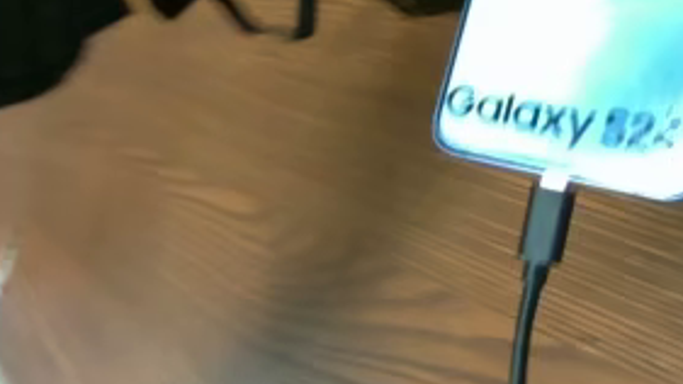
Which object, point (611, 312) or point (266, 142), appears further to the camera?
point (266, 142)

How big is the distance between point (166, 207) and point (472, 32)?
480mm

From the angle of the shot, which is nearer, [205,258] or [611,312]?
[611,312]

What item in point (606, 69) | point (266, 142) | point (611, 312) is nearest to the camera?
point (606, 69)

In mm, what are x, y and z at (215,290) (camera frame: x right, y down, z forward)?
(-84, 68, 564)

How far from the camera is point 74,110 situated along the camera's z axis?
88.9cm

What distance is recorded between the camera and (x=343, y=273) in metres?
0.45

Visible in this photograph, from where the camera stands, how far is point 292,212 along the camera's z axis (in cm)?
50.9

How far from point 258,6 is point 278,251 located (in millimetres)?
204

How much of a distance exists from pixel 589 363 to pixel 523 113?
0.507ft

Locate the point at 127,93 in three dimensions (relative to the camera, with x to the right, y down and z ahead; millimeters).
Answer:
(-196, -92, 776)

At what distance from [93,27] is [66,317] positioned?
21.46 inches

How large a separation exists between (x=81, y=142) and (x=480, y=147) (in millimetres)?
708

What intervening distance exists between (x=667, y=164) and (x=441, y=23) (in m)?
0.27

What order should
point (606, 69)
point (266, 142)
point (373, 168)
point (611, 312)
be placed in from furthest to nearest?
point (266, 142) > point (373, 168) > point (611, 312) > point (606, 69)

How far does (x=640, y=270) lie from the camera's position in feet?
0.99

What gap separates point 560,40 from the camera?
19.7 cm

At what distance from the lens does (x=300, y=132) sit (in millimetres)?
524

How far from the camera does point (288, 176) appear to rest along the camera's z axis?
524 mm

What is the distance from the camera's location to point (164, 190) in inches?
26.22

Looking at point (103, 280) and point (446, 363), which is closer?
point (446, 363)

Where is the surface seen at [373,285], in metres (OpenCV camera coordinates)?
(0.019, 0.051, 0.431)

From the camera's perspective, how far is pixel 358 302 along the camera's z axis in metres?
0.44
